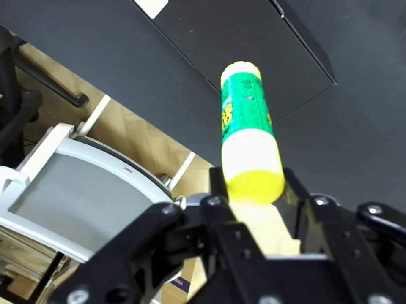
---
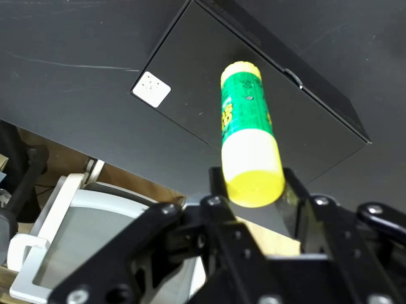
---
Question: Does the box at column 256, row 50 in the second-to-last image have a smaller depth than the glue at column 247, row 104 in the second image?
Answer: no

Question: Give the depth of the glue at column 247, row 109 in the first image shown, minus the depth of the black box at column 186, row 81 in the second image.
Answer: -2.9 inches

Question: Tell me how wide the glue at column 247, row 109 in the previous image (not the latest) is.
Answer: 1.1 inches

